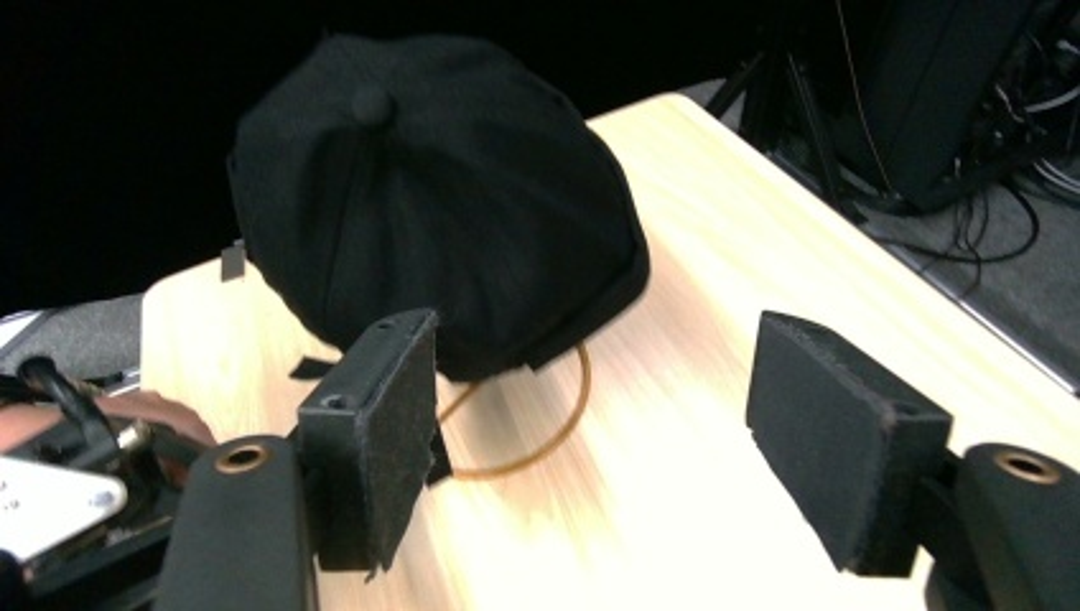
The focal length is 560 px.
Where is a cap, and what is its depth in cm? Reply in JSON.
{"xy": [436, 215], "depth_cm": 22.5}
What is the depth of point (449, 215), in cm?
22.5
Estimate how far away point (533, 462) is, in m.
0.376
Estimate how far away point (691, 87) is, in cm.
153.1
